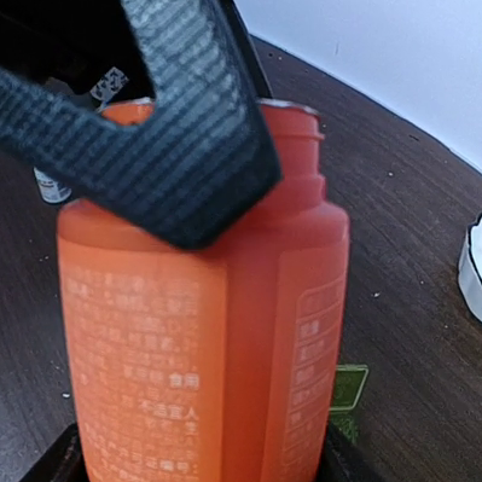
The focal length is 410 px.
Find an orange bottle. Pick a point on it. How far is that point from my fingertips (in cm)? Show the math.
Where the fingertips would meet: at (201, 443), depth ≈ 9.2 cm
Orange bottle: at (203, 353), depth ≈ 5.3 cm
Forward = object depth - fingertip depth = 5.3 - 9.2 = -3.9 cm
Right of the fingertips ≈ 0.0 cm
Down from the fingertips ≈ -3.7 cm
Distance = sqrt(forward^2 + right^2 + down^2) = sqrt((-3.9)^2 + 0.0^2 + (-3.7)^2) = 5.4 cm
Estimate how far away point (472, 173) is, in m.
0.456
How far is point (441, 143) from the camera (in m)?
0.496
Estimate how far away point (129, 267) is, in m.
0.053
